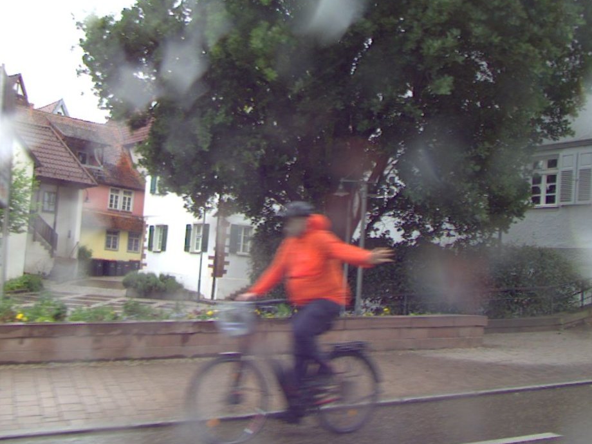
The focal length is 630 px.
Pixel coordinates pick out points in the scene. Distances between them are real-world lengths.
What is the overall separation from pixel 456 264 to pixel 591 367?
530 centimetres

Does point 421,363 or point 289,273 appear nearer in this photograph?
point 421,363

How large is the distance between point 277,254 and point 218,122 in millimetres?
3171

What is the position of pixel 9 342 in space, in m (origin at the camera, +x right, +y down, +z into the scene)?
(-3.51, 1.42, 7.32)

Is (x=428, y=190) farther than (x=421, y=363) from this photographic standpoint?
Yes

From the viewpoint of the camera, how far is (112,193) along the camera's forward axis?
41.2 m

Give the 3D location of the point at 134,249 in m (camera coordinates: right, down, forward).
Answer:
(-10.92, 1.74, 41.60)

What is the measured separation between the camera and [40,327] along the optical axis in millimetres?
7459

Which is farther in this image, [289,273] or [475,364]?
[289,273]

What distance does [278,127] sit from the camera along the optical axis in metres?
12.5

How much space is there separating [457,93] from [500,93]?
2.24ft

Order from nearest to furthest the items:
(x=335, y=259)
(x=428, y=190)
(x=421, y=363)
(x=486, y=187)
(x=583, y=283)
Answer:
(x=335, y=259)
(x=421, y=363)
(x=428, y=190)
(x=486, y=187)
(x=583, y=283)

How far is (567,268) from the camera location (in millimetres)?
14747

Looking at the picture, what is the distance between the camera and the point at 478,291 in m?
14.2

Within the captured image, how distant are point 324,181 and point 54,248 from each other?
24631 millimetres

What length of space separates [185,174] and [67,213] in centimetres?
2231

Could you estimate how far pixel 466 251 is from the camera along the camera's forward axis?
14178mm

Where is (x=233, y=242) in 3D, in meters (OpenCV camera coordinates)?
(-2.98, 0.92, 29.31)

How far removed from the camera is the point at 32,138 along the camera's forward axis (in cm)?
3332

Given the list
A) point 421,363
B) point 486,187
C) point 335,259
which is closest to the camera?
point 335,259

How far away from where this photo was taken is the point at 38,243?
32887 millimetres

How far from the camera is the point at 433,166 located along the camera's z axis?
1157cm

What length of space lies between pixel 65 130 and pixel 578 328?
34898mm
